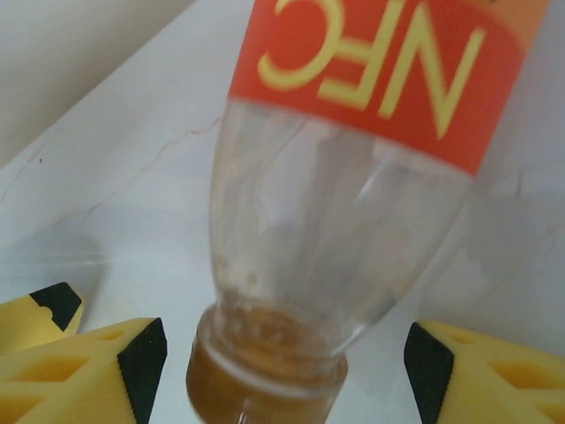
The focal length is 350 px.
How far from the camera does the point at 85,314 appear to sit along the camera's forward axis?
0.190 meters

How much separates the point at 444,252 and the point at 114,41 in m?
0.187

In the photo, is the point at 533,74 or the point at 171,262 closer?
the point at 533,74

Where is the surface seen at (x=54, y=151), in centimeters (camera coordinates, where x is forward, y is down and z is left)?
(22.2, -3.9, 14.6)

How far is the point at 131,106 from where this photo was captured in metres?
0.179

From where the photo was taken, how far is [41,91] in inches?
8.15

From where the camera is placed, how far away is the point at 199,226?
14.7 centimetres

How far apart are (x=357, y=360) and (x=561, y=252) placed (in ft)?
0.204

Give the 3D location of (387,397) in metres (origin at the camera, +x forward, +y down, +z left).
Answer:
(0.102, 0.055, -0.031)

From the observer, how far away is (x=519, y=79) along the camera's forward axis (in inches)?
3.49

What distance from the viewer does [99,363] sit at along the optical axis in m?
0.066

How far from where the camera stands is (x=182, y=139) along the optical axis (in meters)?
0.156

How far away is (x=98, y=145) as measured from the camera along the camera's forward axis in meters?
0.194

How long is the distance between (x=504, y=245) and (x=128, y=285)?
159 mm

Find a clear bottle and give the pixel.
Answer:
[344, 221]

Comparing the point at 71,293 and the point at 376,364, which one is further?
the point at 71,293

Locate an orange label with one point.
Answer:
(380,80)

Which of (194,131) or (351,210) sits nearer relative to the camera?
(351,210)

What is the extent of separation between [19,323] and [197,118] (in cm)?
12.3
